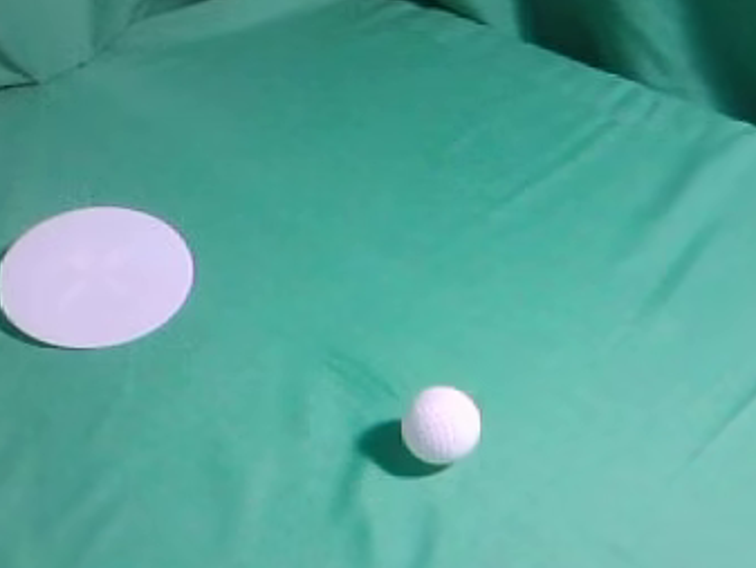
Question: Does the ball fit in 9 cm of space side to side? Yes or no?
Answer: Yes.

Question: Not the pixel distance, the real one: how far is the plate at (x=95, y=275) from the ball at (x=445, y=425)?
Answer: ~27.2 cm

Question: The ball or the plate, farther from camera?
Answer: The more distant is the plate.

